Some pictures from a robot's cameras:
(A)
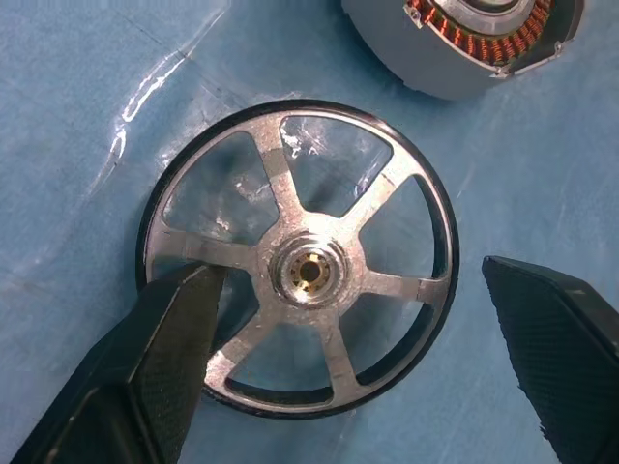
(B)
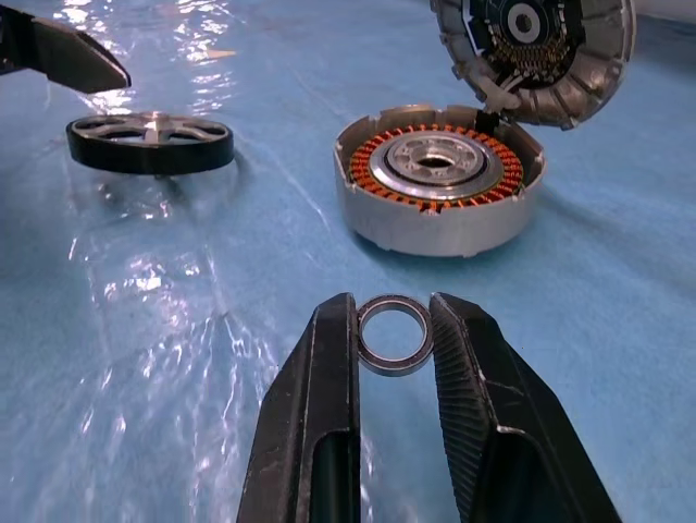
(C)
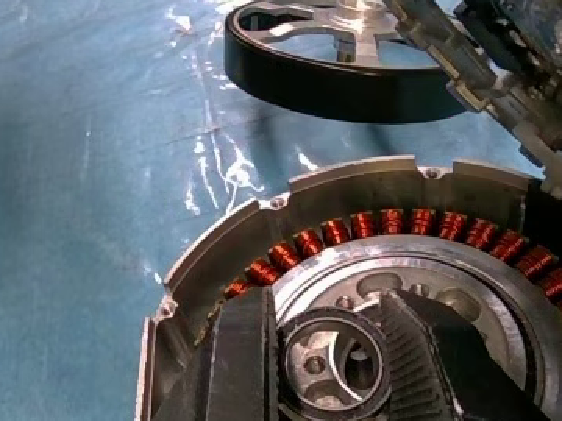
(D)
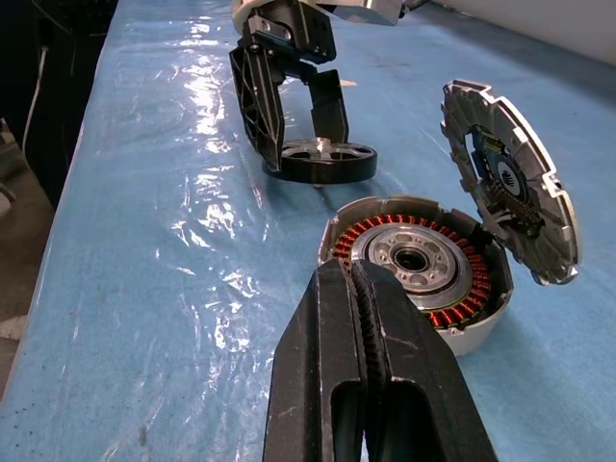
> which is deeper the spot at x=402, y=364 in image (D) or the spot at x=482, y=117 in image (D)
The spot at x=482, y=117 in image (D)
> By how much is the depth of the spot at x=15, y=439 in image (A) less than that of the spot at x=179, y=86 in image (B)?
25.3 cm
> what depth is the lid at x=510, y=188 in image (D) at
15.8 cm
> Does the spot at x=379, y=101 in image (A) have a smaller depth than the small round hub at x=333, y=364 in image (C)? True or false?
False
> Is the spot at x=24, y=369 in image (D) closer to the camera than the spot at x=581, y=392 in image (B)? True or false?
False
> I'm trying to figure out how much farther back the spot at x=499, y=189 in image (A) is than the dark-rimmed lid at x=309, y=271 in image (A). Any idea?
6.9 cm
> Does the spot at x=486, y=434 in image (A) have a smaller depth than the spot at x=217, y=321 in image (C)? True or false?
False
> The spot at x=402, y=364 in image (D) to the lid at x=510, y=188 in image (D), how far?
12.5 cm
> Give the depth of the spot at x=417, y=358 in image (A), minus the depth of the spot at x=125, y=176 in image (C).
-10.0 cm
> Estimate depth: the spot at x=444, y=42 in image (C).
10.2 cm
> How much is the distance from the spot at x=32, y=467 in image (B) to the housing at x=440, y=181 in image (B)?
17.1 cm
